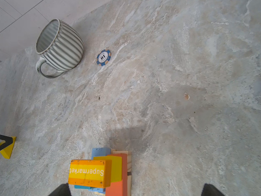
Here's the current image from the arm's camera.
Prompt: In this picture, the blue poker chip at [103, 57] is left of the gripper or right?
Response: left

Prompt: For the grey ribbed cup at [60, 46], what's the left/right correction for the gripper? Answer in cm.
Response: left: 15.9 cm

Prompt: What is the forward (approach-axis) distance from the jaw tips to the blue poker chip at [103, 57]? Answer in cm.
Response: 28.4 cm

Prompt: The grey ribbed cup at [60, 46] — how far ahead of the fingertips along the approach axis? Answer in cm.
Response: 27.1 cm

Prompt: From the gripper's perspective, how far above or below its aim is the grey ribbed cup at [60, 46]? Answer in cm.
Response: up: 7.3 cm

